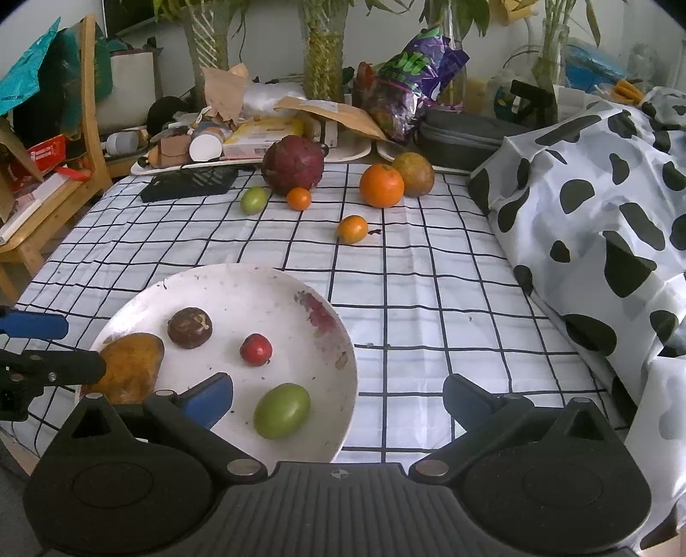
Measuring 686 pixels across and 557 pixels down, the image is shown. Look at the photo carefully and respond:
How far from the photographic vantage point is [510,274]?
0.290m

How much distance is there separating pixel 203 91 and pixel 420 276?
56.9 centimetres

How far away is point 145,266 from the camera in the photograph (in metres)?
0.299

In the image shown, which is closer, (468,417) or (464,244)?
(468,417)

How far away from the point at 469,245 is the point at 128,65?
1106 millimetres

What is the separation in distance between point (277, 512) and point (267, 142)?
489mm

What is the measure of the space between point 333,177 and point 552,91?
405 mm

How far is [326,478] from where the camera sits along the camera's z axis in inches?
2.17

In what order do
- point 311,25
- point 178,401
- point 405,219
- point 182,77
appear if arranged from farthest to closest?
point 182,77, point 311,25, point 405,219, point 178,401

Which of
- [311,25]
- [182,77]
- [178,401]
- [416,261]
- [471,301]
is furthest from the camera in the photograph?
[182,77]

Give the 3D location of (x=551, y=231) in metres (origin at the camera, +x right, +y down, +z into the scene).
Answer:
(0.220, -0.070, 0.276)

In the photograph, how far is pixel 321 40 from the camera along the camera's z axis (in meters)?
0.422

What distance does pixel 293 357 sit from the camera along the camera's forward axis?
22.1cm

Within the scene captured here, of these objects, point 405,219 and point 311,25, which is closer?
point 405,219

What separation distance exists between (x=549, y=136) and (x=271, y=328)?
389 mm

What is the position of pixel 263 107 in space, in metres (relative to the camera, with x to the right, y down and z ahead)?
(-0.136, -0.337, 0.484)

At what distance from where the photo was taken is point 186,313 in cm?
22.4

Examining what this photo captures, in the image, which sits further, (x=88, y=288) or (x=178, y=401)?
(x=88, y=288)

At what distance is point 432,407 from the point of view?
0.200 m

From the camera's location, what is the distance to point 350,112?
43.8cm

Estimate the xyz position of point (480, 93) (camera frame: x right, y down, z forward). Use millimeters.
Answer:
(336, -490, 599)

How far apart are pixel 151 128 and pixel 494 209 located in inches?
38.06

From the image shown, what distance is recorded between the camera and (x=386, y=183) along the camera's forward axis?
335mm
